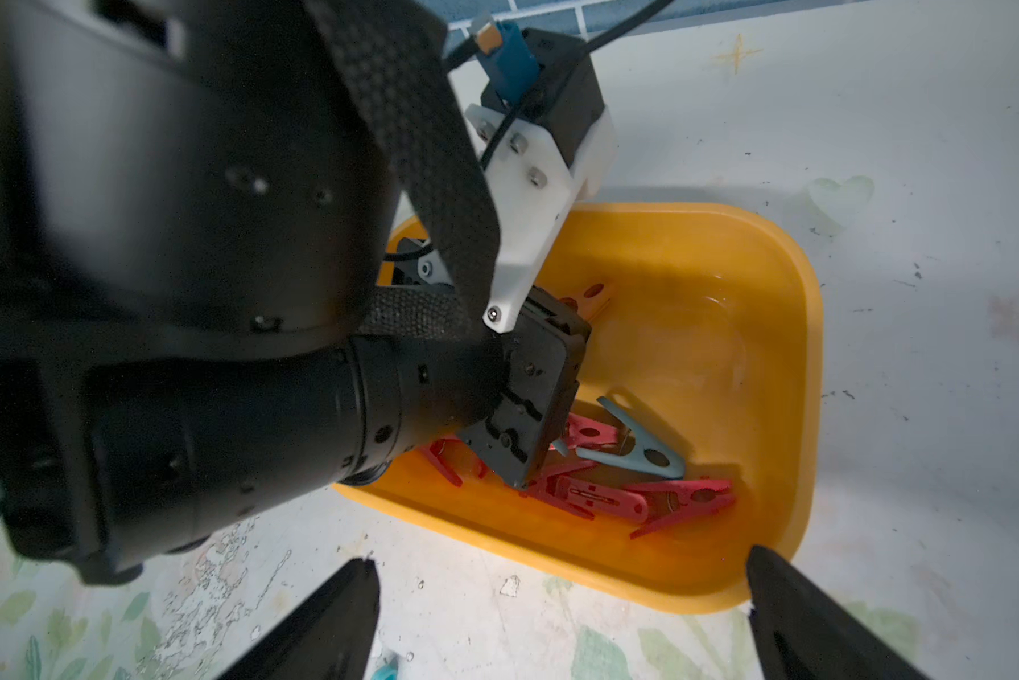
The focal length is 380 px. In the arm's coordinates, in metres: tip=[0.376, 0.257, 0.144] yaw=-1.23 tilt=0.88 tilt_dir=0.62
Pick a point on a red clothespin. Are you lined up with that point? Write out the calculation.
Red clothespin: pixel (703, 496)
Going straight down, the gripper lands at: (618, 544)
Offset right in the image ≈ 0.041 m
Offset up in the image ≈ 0.020 m
Image right, in the arm's axes = (cos(yaw), sin(yaw)) = (cos(-1.23), sin(-1.23)) = (0.334, -0.942)
Image up, in the arm's axes = (-sin(yaw), cos(yaw)) = (0.942, 0.334)
Move = offset right × image right + offset up × image up = 0.041 × (0.334, -0.942) + 0.020 × (0.942, 0.334) = (0.033, -0.032) m
Goal = tip + move = (0.376, 0.257) + (0.033, -0.032) = (0.409, 0.225) m
Length of the move = √(0.033² + (-0.032)²) = 0.046 m
Lined up (within 0.02 m)? 0.046 ≥ 0.02, so no
